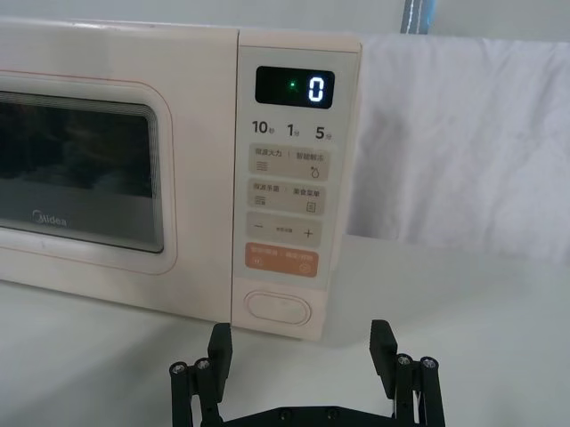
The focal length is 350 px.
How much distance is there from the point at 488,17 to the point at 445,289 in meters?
0.541

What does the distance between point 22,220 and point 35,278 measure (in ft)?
0.196

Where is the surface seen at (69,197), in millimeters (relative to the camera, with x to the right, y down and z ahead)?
(-186, -15, 300)

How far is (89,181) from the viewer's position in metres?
0.290

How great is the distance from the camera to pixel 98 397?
0.818ft

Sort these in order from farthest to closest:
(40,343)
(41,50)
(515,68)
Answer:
(515,68)
(40,343)
(41,50)

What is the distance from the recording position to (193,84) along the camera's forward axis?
0.787 feet

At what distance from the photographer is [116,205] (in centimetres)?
29.4

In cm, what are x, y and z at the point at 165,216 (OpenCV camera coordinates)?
(-9.7, 0.1, 28.5)

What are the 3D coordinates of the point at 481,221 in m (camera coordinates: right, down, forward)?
(0.332, 0.011, 0.588)

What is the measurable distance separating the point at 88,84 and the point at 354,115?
19.2 cm

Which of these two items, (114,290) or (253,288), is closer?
(253,288)

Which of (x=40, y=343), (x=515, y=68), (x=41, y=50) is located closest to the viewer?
(x=41, y=50)

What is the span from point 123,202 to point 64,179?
0.056 meters

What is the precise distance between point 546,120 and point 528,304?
0.936ft

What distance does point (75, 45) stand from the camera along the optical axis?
242mm

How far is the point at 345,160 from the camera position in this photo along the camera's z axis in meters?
0.241

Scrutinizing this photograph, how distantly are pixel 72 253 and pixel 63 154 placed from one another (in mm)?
91

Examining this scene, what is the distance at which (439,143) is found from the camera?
562mm

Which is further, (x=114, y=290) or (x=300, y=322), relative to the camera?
(x=114, y=290)

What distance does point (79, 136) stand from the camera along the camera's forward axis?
27.5cm

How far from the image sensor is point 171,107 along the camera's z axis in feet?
0.817

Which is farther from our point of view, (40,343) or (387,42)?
(387,42)
